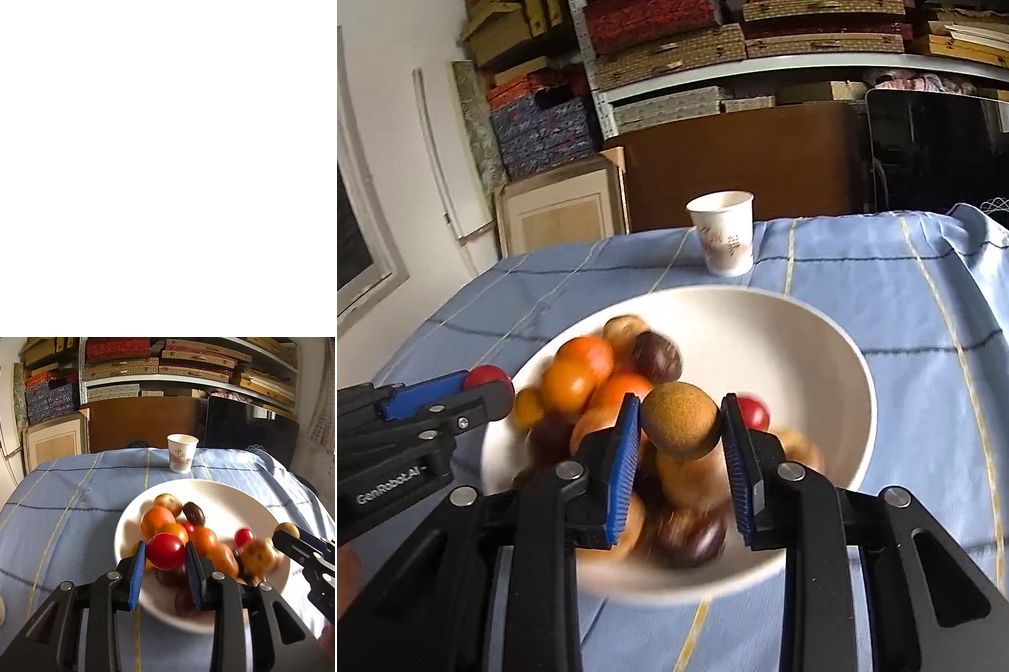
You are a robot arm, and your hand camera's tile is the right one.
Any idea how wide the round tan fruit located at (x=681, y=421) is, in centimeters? 2.4
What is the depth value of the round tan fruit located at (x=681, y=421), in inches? 4.3
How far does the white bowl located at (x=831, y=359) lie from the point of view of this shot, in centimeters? 22.5
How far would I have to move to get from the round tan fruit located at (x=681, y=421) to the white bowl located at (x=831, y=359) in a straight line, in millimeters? 154
